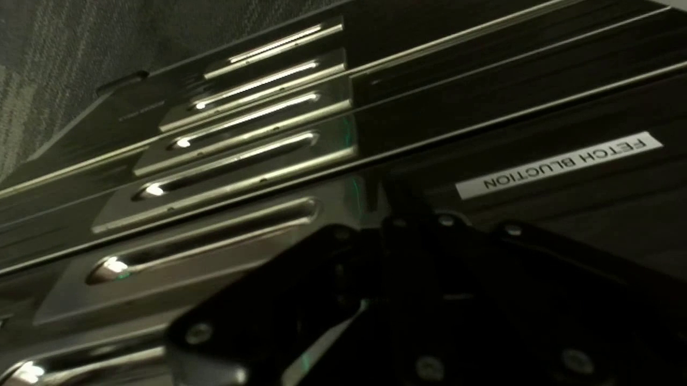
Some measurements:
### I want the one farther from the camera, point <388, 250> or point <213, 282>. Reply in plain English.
Measured from the camera, the farther of point <388, 250> and point <213, 282> is point <213, 282>.

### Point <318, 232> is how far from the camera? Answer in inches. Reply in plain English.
The estimated depth of point <318, 232> from the camera is 4.8 inches.

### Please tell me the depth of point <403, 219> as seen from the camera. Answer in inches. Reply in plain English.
The camera's distance to point <403, 219> comes out to 5.1 inches.

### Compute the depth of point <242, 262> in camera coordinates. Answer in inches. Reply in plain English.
From where the picture was taken, point <242, 262> is about 7.1 inches away.

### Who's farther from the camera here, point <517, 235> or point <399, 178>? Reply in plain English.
Measured from the camera, the farther of point <517, 235> and point <399, 178> is point <399, 178>.

